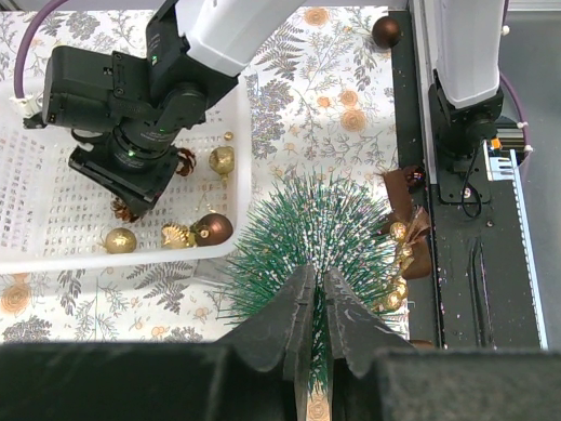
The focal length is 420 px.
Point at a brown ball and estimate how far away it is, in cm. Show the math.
Location: (387, 35)
Edge pixels: (372, 32), (400, 32)
Size in the image = 400 - 372 = 28 px
True size: about 4.4 cm
Depth = focal length * true size / size in the image = 420 * 4.4 / 28 = 66.0 cm
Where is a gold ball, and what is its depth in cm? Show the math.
Location: (120, 240)
Edge pixels: (104, 240), (136, 240)
Size in the image = 136 - 104 = 32 px
True size: about 4.1 cm
Depth = focal length * true size / size in the image = 420 * 4.1 / 32 = 53.8 cm
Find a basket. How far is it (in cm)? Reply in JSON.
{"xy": [43, 218], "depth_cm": 59.5}
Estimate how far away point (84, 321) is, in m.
0.545
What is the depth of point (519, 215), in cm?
58.0
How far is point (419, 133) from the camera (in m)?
0.637
